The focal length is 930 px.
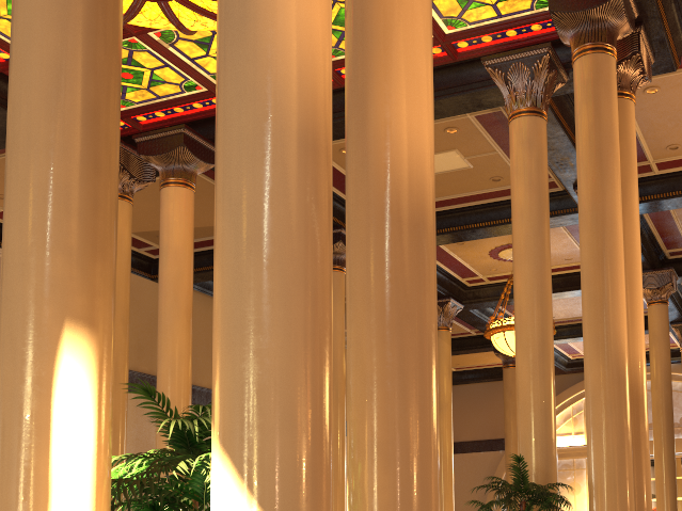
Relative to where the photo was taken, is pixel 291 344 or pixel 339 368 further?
pixel 339 368

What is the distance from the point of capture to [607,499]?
6.61m

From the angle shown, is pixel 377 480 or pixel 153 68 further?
pixel 153 68

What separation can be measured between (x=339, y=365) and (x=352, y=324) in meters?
9.60

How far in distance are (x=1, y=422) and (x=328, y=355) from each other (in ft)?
3.53

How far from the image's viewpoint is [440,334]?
55.2ft

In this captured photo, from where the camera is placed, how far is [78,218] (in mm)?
3230

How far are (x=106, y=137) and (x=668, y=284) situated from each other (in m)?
13.1

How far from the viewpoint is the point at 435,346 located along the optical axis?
3.53 metres

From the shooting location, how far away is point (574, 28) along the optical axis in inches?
309

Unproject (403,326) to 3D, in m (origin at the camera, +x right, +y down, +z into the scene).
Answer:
(0.23, 0.26, 3.44)

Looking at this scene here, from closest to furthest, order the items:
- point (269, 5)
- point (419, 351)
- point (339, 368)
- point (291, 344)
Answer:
point (291, 344)
point (269, 5)
point (419, 351)
point (339, 368)

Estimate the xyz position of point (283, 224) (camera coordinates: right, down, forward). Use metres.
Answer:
(-0.16, -0.08, 2.78)

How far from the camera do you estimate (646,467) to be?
7407 mm

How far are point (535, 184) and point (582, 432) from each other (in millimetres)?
16605

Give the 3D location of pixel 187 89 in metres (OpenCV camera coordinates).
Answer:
(-1.56, -1.65, 10.38)

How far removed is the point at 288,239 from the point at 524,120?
6.38 meters

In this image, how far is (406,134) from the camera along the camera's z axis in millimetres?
3674

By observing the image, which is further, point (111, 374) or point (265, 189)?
point (111, 374)

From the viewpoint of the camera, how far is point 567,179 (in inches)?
458

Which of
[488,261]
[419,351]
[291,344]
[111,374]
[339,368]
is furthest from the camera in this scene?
[488,261]

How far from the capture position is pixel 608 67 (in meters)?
7.68

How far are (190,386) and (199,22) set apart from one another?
3.67 m
